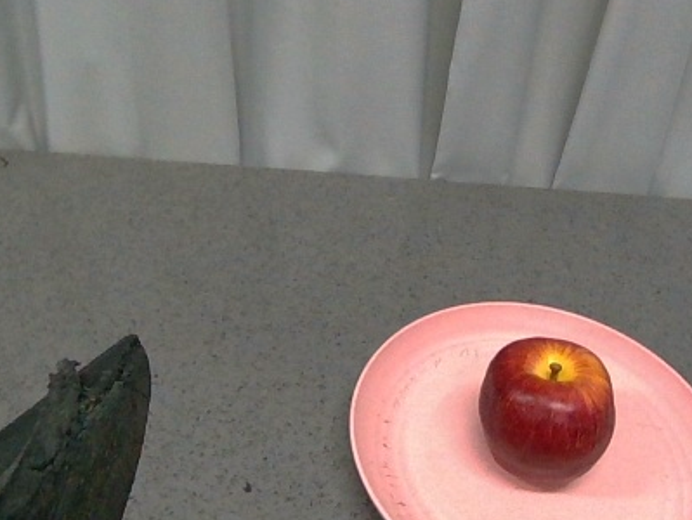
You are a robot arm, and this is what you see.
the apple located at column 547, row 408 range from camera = 373 mm
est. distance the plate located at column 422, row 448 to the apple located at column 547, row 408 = 90 mm
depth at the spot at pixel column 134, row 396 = 93 mm
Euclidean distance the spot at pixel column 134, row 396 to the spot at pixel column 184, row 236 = 547 mm
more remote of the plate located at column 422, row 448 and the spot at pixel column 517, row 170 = the spot at pixel column 517, row 170
